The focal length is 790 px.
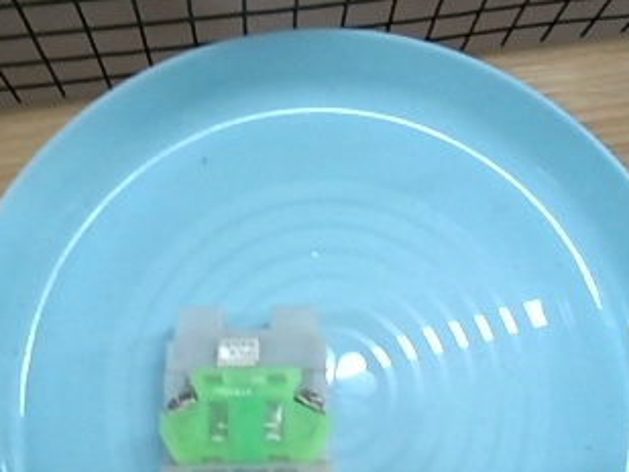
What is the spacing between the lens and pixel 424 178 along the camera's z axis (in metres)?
0.216

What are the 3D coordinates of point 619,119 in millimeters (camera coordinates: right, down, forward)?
(90, -35, 237)

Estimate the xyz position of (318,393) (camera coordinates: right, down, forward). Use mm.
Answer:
(1, 34, 172)

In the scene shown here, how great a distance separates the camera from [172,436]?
0.545 ft

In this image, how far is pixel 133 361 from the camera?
0.645 feet

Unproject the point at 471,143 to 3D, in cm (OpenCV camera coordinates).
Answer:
(4.3, -2.5, 21.8)

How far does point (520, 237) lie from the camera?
0.214 m

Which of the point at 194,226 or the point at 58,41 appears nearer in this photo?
the point at 194,226

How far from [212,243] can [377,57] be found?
0.216 ft

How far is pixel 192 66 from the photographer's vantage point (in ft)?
0.653

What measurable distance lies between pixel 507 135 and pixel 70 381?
0.431 feet

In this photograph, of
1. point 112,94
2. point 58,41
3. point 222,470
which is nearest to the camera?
point 222,470

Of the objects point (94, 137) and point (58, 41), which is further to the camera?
point (58, 41)

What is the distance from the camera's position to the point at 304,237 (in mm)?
209

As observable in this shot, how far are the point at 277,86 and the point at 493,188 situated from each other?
0.065 meters

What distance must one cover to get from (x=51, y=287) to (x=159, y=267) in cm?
2.7

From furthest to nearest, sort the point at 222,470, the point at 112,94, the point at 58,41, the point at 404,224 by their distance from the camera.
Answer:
the point at 58,41, the point at 404,224, the point at 112,94, the point at 222,470

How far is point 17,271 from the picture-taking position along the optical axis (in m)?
0.190

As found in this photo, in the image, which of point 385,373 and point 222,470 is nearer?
point 222,470

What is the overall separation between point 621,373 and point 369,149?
0.289ft

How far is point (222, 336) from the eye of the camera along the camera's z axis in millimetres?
181

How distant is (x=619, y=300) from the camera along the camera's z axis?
210mm
